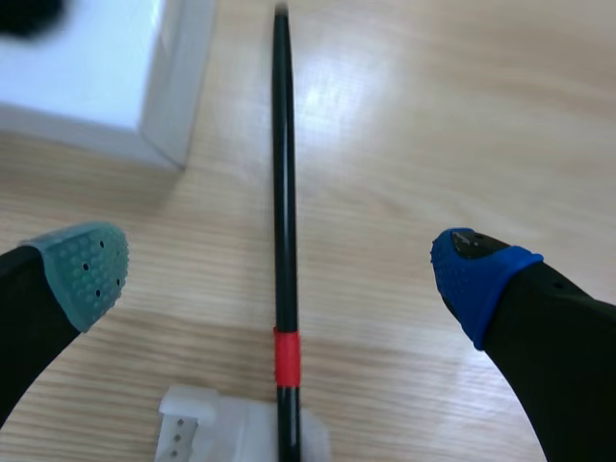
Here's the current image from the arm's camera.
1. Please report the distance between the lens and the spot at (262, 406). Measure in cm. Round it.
21cm.
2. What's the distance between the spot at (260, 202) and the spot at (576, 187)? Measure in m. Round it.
The distance is about 0.21m.
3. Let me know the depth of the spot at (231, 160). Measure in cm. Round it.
About 22cm from the camera.
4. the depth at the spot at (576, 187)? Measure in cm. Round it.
25cm or so.
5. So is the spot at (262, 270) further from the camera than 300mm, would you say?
No
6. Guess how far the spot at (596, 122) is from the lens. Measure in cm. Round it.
Somewhere near 26cm.
